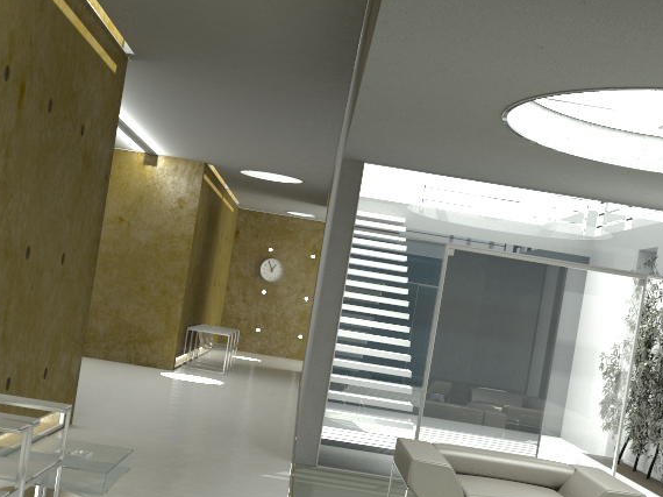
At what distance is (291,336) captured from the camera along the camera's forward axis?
2403 cm

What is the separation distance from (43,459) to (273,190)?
1329 cm

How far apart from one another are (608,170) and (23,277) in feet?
13.8

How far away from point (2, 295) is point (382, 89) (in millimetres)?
2714

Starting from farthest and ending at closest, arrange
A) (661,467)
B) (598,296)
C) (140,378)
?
(140,378)
(661,467)
(598,296)

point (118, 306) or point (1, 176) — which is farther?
point (118, 306)

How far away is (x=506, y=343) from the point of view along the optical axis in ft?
29.5

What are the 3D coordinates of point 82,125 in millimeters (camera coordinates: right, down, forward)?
(-1912, -940, 7978)

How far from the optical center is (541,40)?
4554 mm

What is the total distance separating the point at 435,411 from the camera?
8.96 meters

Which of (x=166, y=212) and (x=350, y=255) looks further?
(x=166, y=212)

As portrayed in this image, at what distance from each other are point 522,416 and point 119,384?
232 inches

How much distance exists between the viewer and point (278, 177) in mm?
17235

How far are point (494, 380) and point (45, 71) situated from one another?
15.0 ft

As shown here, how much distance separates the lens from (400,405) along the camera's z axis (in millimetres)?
8991

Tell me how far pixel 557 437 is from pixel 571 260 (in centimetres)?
156

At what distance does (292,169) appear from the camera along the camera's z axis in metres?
15.4

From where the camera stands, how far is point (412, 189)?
29.8 ft

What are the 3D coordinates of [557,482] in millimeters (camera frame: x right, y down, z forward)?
(1549, 1600, 6977)

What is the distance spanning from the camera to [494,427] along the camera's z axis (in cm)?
896

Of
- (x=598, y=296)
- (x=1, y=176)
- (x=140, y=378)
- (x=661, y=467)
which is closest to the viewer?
(x=1, y=176)

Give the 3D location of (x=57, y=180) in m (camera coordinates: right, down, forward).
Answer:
(-1.98, -0.48, 7.49)

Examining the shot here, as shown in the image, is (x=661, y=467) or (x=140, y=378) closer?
(x=661, y=467)
